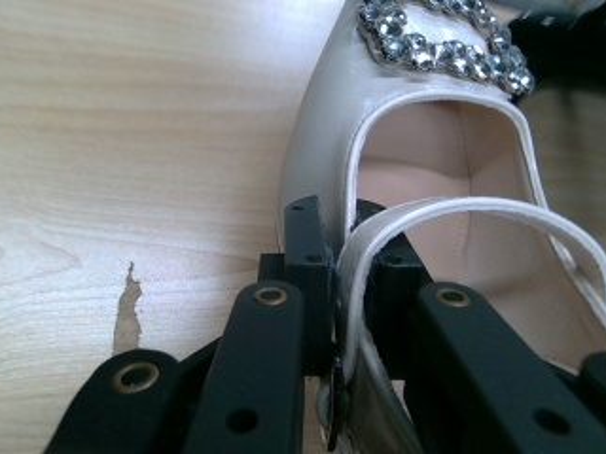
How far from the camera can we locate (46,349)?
143 millimetres

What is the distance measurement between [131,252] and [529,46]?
10.85 inches

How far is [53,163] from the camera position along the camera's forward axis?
165 millimetres

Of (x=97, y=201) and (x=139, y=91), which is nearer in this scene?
(x=97, y=201)

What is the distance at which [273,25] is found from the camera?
0.743ft

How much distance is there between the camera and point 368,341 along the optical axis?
84mm

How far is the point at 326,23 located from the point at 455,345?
22.4 cm

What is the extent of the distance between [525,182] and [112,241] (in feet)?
0.535

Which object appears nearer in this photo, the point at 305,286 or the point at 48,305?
the point at 305,286

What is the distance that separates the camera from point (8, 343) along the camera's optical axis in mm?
140

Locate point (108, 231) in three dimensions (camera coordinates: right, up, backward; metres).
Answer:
(-0.078, -0.002, -0.163)

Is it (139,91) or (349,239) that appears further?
(139,91)

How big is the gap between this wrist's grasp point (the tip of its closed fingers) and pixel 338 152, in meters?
0.030

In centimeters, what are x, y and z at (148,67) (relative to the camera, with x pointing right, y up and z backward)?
(-7.3, 7.6, -19.3)

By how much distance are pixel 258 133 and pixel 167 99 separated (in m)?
0.045

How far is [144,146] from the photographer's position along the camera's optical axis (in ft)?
0.590

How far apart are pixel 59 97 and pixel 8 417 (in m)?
0.126

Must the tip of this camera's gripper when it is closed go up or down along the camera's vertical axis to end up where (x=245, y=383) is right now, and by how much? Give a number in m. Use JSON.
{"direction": "down", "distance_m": 0.019}

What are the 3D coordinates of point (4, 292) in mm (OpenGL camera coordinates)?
(-108, -24, -145)

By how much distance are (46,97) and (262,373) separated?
0.173 m

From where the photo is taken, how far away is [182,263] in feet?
0.553

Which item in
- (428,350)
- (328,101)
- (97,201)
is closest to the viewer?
(428,350)

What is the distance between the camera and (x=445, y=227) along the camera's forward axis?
7.00 inches

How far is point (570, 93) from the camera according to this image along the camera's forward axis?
296mm

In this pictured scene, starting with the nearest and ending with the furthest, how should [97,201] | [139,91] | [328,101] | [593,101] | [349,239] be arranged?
[349,239], [328,101], [97,201], [139,91], [593,101]

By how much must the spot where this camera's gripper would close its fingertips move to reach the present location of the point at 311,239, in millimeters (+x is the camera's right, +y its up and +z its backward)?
(-5, -1, 20)

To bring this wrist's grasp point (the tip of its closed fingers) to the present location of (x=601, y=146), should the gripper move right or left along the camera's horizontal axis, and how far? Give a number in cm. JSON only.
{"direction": "right", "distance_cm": 20.0}
